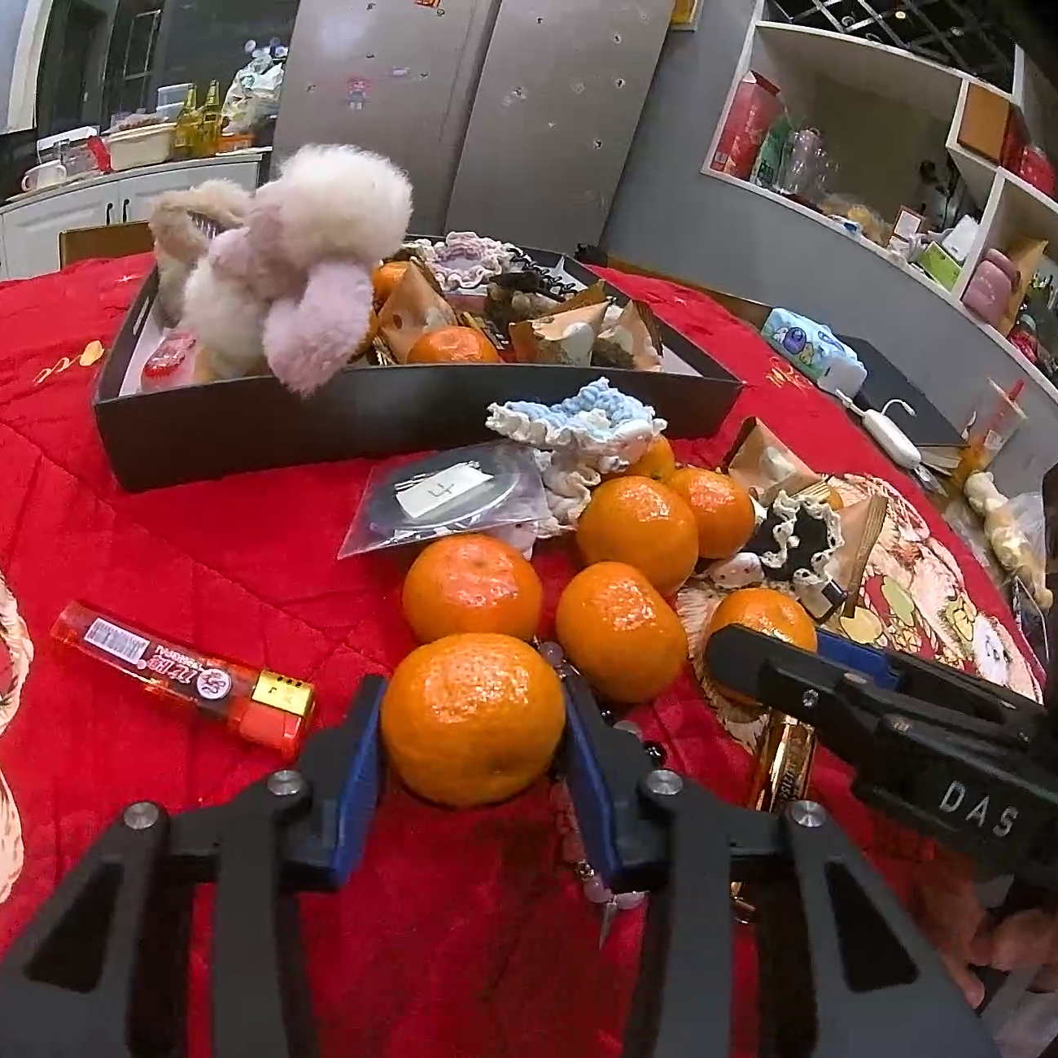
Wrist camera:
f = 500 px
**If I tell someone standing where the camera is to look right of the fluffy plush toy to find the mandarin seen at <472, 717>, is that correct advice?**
Yes.

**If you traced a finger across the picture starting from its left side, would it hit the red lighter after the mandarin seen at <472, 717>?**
No.

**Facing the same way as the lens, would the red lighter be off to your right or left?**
Left.

